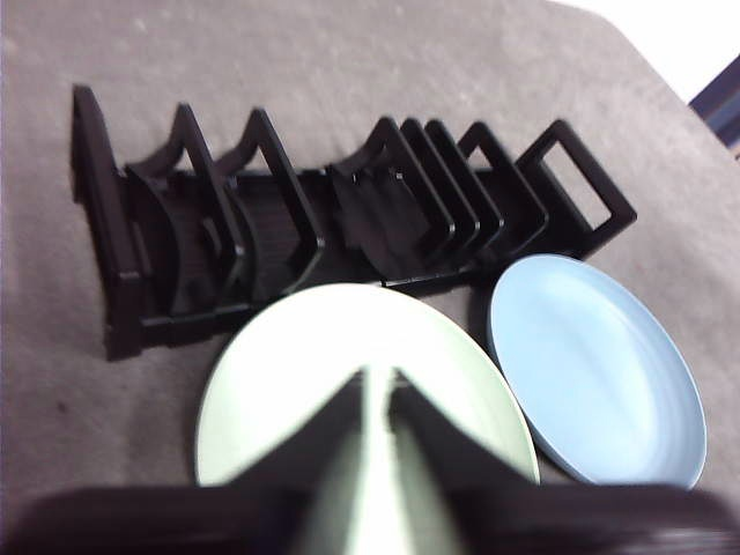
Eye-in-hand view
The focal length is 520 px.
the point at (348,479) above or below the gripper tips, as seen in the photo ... below
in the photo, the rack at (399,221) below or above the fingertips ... above
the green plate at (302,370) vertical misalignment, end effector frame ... down by 9.3 cm
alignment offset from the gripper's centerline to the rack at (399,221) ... right by 1.4 cm / down by 2.4 cm
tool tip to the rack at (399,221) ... 26.8 cm
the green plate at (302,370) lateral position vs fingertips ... left by 4.8 cm
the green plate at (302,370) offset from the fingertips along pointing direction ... 17.4 cm
